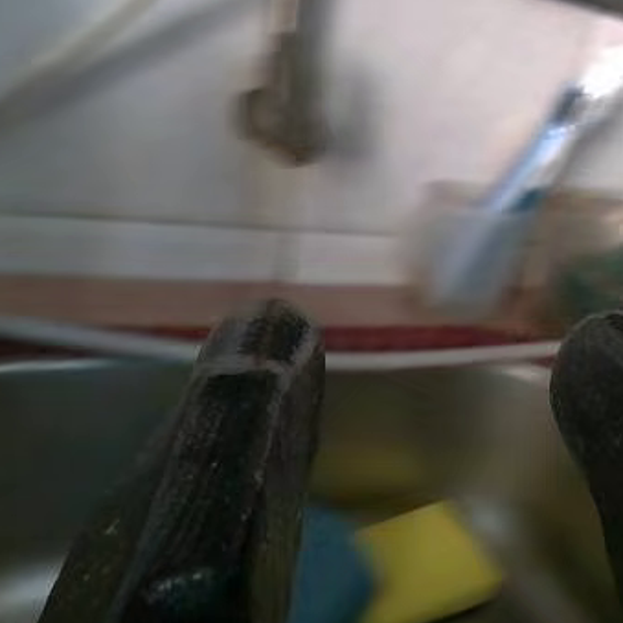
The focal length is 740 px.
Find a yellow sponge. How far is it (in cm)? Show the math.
Location: (430, 566)
Opposite edges: (398, 517), (437, 620)
Size in the image = √((437 − 398)² + (620 − 517)²) = 110 px
Actual size ≈ 6.6 cm
Depth = focal length × actual size ÷ size in the image = 740 × 6.6 ÷ 110 = 44.4 cm
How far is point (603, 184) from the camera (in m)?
0.549
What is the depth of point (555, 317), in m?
0.471
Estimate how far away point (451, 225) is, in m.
0.457
